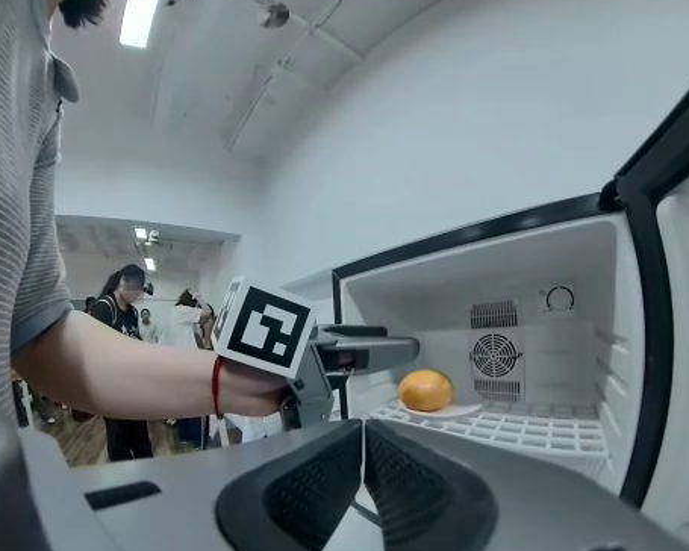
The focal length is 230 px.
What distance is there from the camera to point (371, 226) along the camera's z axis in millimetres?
1246

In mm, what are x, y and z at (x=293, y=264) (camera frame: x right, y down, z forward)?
(-431, -99, 1914)

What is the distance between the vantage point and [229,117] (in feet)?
7.72

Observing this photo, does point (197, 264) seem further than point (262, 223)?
Yes

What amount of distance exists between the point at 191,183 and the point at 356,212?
2131mm

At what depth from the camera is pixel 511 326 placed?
0.35 meters

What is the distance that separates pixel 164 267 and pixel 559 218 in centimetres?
600.1

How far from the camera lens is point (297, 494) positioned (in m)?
0.06

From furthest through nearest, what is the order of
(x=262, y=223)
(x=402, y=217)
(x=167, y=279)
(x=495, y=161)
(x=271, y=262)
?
(x=167, y=279), (x=262, y=223), (x=271, y=262), (x=402, y=217), (x=495, y=161)

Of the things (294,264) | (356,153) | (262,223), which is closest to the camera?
(356,153)

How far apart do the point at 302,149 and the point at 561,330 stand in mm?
2290

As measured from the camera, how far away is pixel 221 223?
245.4 cm

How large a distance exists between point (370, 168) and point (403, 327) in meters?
1.11

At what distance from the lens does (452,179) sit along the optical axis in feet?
2.96

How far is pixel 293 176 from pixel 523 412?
2304 mm

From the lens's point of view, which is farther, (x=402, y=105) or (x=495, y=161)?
(x=402, y=105)

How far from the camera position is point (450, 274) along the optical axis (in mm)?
329

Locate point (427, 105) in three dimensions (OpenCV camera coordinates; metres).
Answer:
(0.407, -0.888, 1.017)

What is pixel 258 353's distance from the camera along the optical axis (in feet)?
0.53

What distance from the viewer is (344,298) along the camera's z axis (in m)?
0.39

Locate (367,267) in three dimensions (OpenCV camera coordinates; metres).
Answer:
(0.035, -0.013, 0.350)

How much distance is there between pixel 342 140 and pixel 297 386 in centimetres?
173.6

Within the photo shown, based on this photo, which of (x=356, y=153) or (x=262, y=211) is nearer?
(x=356, y=153)
